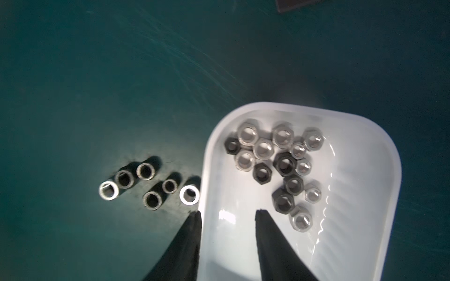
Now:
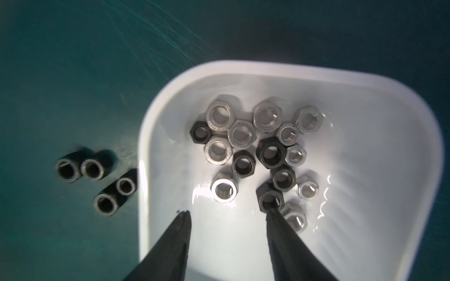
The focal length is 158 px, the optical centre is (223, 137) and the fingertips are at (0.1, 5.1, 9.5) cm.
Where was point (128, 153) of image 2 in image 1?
[172, 160]
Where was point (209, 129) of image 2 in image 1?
[239, 144]
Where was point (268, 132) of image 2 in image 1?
[283, 148]
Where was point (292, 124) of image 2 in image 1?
[301, 143]
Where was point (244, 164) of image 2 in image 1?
[262, 174]
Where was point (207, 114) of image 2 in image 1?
[238, 133]
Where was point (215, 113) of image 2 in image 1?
[244, 132]
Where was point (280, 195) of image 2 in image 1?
[292, 198]
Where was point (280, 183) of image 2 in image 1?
[291, 189]
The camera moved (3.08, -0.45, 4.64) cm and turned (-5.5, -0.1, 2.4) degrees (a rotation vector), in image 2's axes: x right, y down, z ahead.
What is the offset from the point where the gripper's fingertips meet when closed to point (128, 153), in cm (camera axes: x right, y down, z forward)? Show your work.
In image 1: (172, 160)
Lens distortion: small
With the camera's turn undone = (172, 160) rotated by (5.5, 0.1, -2.4) degrees = (173, 147)
Disparity in x = 173 − 128 = 45 px
Pixels from centre = 173 − 223 = -50 px
Depth = (focal length × move right − pixels from centre × move ahead) ÷ disparity = (158 × 3.08 − (-50) × 4.64) ÷ 45 = (486.64 − (-232)) ÷ 45 = 718.64 ÷ 45 = 16.0 cm
Right of the camera = (x − centre x) × depth ÷ focal length = (128 − 223) × 16.0 ÷ 158 = -9.6 cm
Down from the camera = (y − centre y) × depth ÷ focal length = (153 − 137) × 16.0 ÷ 158 = 1.6 cm
Offset = (right, down, depth) − fingertips = (-9.6, 1.6, 16.0) − (0.1, 5.1, 9.5) = (-9.7, -3.5, 6.5) cm
Is that point where the fingertips would close? no
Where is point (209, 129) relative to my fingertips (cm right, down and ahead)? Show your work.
In image 1: (239, 144)
Lens distortion: small
With the camera's turn undone = (239, 144) rotated by (5.5, 0.1, -2.4) degrees = (239, 128)
Disparity in x = 239 − 209 = 30 px
Pixels from centre = 239 − 223 = 16 px
Depth = (focal length × move right − pixels from centre × move ahead) ÷ disparity = (158 × 3.08 − 16 × 4.64) ÷ 30 = (486.64 − 74.24) ÷ 30 = 412.4 ÷ 30 = 13.7 cm
Right of the camera = (x − centre x) × depth ÷ focal length = (209 − 223) × 13.7 ÷ 158 = -1.2 cm
Down from the camera = (y − centre y) × depth ÷ focal length = (129 − 137) × 13.7 ÷ 158 = -0.7 cm
Offset = (right, down, depth) − fingertips = (-1.2, -0.7, 13.7) − (0.1, 5.1, 9.5) = (-1.3, -5.8, 4.2) cm
Is that point where the fingertips would close? no
